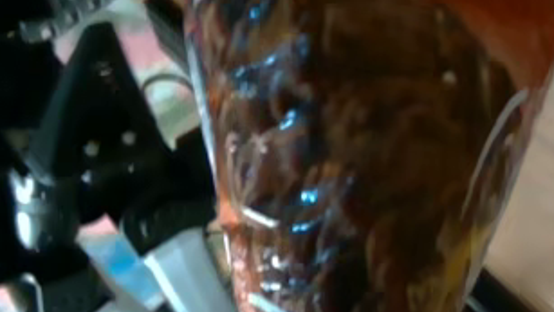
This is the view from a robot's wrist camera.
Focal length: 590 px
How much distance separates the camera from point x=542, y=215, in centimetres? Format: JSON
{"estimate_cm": 27.2}
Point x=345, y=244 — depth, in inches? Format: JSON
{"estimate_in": 2.5}
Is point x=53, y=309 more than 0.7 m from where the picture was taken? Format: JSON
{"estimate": false}
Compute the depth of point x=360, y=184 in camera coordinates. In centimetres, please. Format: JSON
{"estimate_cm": 6.5}
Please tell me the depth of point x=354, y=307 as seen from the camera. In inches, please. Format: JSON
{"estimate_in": 2.5}
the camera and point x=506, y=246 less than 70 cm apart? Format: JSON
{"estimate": true}
